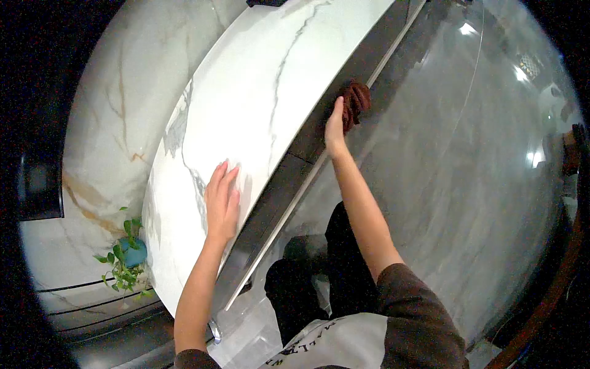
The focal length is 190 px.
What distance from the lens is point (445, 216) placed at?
1.740ft

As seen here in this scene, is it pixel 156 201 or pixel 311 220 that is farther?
pixel 311 220

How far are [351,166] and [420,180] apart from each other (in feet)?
1.276

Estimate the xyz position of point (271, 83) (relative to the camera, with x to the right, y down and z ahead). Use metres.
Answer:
(-0.062, -0.197, 0.307)

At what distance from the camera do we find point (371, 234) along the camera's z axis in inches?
12.55

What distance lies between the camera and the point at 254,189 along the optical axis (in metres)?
0.312

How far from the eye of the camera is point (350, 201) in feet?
1.169

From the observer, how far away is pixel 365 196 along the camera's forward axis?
1.121ft

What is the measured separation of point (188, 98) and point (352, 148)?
0.566 meters

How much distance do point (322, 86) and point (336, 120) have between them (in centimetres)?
8.1

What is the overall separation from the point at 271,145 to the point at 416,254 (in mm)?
610

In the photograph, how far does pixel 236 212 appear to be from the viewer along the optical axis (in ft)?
0.979

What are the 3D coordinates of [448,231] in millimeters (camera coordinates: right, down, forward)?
(511, 149, 519)

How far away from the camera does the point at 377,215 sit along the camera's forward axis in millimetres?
331

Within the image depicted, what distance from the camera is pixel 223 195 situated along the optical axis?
0.299 meters

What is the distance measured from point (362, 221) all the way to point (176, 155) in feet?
1.497

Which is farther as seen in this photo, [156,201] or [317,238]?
[317,238]

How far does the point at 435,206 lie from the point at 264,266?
0.741 metres

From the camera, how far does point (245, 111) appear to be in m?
0.322

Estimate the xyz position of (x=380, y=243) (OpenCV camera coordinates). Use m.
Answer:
(0.133, 0.095, 0.306)
